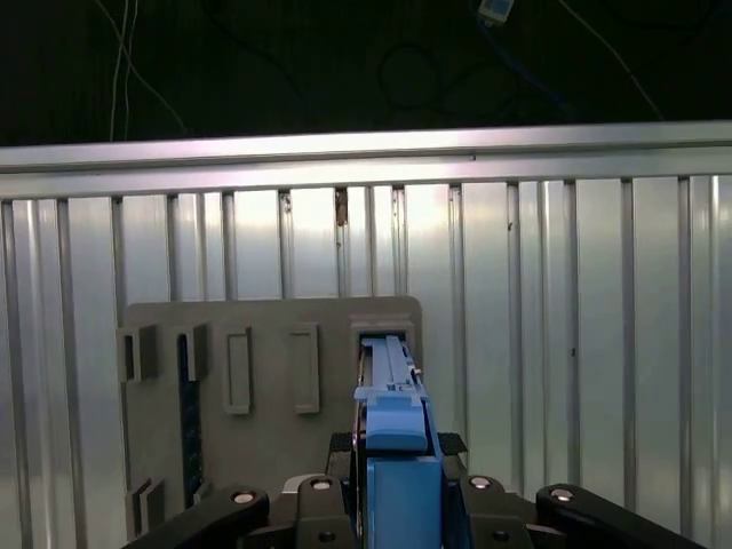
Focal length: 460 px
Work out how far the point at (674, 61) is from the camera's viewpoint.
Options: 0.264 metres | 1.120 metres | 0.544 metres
1.120 metres
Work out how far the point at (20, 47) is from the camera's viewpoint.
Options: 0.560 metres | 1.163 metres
1.163 metres
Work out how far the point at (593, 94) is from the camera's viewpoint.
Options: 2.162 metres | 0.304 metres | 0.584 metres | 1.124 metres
1.124 metres
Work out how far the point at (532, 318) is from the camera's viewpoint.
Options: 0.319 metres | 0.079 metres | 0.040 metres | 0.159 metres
0.319 metres
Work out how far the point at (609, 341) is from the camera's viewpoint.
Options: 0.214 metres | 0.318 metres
0.318 metres
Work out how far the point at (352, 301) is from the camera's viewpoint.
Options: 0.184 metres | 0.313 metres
0.313 metres
